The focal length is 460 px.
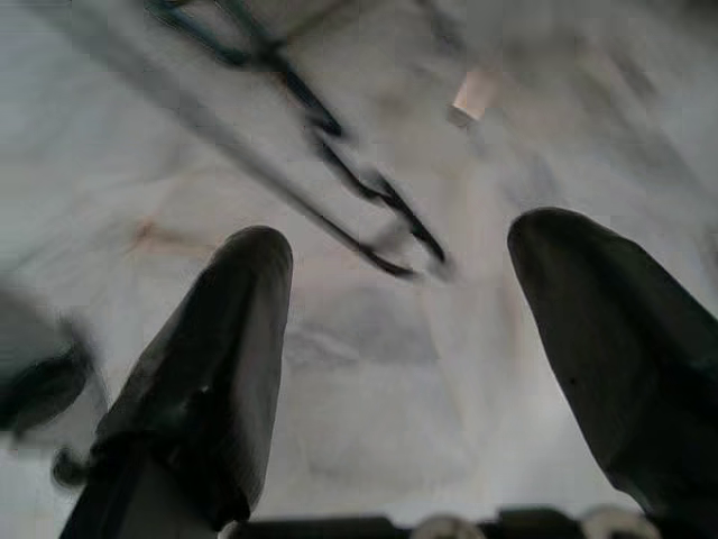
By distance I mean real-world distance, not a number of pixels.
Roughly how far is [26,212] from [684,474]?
1072mm

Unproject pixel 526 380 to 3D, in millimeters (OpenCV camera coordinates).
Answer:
(279, 200, 751)

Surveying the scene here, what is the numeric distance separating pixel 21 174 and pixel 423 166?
821 mm

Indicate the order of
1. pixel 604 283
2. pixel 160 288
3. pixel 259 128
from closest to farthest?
pixel 604 283 → pixel 160 288 → pixel 259 128

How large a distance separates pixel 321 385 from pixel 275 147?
0.510 m

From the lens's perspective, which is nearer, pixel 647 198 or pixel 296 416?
pixel 296 416

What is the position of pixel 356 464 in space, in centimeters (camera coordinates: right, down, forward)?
(-0.6, 30.6, 67.3)

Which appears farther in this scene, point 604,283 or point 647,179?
point 647,179

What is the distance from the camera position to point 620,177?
0.933m

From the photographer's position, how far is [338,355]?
0.754m

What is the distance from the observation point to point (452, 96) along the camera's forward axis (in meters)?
1.045

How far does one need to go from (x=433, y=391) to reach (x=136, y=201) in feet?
2.200

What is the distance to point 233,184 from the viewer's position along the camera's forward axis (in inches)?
35.75

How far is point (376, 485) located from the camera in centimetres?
66.0

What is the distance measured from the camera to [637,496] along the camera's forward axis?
69mm

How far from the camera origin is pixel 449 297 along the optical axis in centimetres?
81.4

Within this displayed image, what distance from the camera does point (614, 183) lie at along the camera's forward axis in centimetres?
92.5

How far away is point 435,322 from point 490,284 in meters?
0.130

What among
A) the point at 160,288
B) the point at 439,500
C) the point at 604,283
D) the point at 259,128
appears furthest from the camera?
the point at 259,128

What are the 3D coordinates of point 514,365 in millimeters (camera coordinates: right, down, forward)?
(262, 178, 763)

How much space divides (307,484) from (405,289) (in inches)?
14.10

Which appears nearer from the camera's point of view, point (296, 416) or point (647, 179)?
point (296, 416)

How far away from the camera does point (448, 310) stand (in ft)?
2.636
